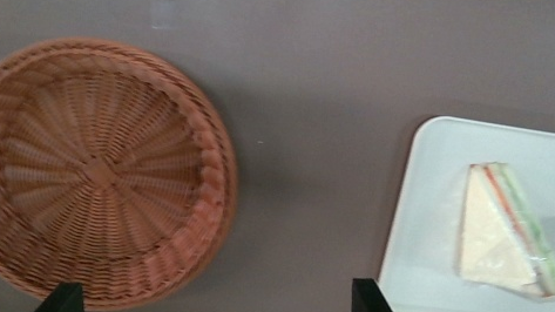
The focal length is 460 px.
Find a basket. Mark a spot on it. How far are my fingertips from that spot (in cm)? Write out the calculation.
Where the fingertips would meet: at (215, 266), depth ≈ 16.3 cm
Basket: at (93, 173), depth ≈ 50.8 cm
Forward = object depth - fingertip depth = 50.8 - 16.3 = 34.5 cm
Right of the fingertips ≈ -16.2 cm
Down from the fingertips ≈ 0.6 cm
Total distance = √(forward² + right² + down²) = √(34.5² + (-16.2)² + 0.6²) = 38.1 cm
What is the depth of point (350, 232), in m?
0.552
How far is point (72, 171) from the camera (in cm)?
50.7
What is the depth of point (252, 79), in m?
0.509
